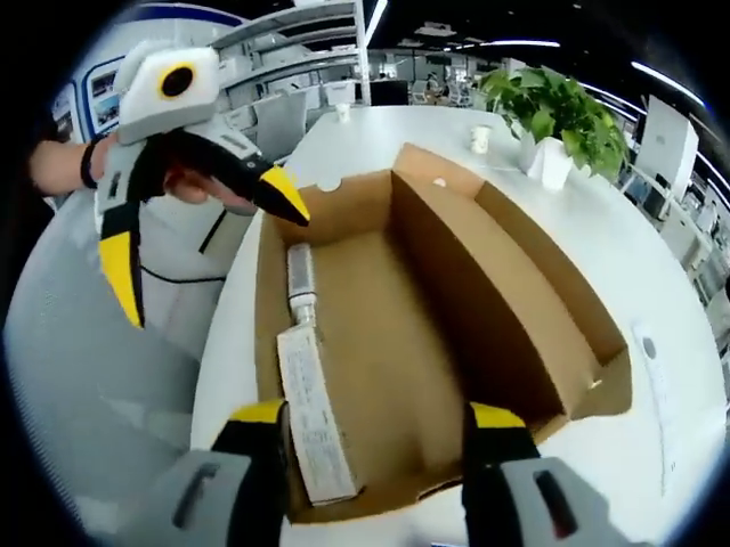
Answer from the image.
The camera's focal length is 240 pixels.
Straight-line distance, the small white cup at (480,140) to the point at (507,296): 0.591 m.
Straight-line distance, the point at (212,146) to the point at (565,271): 0.353 m.
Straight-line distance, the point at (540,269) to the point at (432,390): 0.195 m.
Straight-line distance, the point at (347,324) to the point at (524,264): 0.202 m.
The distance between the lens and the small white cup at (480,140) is 0.511 m.
